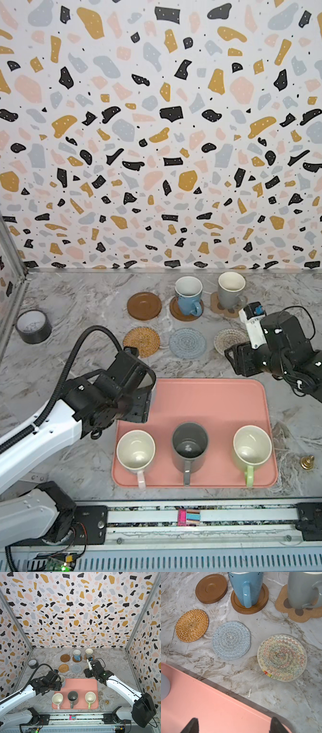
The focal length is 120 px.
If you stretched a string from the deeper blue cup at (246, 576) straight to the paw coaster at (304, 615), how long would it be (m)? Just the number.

0.167

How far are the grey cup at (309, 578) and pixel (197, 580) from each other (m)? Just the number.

0.362

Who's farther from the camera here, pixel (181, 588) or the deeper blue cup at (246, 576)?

pixel (181, 588)

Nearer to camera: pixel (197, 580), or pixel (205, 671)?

pixel (205, 671)

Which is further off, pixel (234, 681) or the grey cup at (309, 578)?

pixel (234, 681)

